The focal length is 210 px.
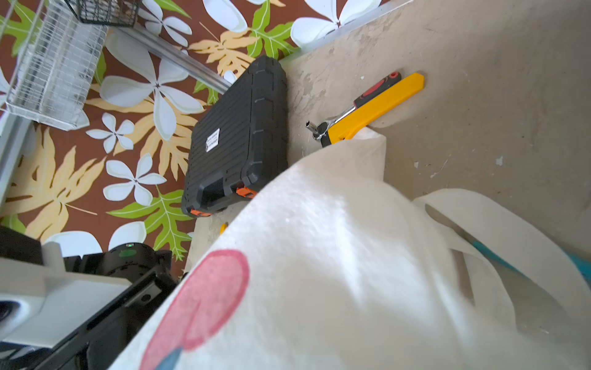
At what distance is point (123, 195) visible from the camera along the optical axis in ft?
1.914

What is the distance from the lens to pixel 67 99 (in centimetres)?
39.6

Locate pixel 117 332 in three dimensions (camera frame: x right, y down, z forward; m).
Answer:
(-0.114, 0.089, 0.133)

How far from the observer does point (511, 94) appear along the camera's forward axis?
0.203 metres

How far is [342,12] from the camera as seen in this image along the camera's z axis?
15.63 inches

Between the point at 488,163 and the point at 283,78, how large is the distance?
386mm

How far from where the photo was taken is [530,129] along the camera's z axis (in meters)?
0.189

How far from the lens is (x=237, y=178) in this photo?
1.269 feet

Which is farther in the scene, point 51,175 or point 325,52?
point 51,175

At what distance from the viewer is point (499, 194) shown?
7.66 inches

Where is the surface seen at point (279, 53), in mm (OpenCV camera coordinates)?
(-37, -320, 543)

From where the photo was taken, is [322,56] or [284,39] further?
[284,39]

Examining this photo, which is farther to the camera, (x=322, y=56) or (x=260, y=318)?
(x=322, y=56)

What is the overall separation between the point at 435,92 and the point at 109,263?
405 mm

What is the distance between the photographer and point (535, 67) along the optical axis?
7.71 inches

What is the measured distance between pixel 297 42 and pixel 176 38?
35.3 centimetres

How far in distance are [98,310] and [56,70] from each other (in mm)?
480
